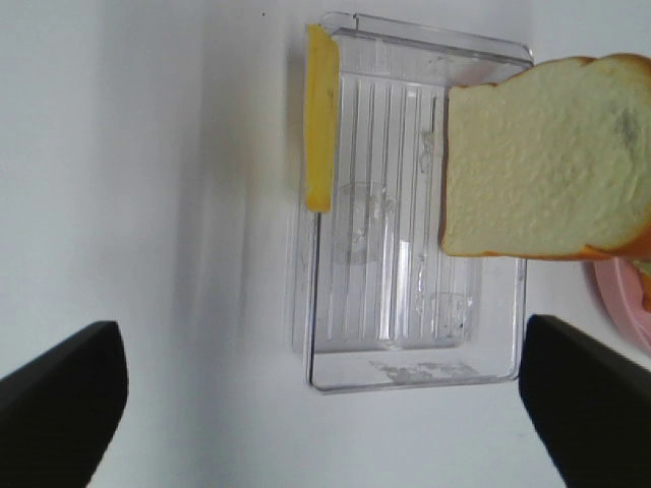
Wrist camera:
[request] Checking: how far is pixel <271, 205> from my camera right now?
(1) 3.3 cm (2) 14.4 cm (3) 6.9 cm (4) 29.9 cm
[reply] (4) 29.9 cm
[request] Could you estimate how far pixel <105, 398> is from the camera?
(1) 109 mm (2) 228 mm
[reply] (1) 109 mm
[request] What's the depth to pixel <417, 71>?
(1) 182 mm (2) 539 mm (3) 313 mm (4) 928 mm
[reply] (3) 313 mm
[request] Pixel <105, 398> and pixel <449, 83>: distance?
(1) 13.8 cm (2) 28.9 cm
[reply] (2) 28.9 cm
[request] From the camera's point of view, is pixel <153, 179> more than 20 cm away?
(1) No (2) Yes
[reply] (2) Yes
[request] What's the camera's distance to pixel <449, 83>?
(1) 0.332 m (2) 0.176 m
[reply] (1) 0.332 m
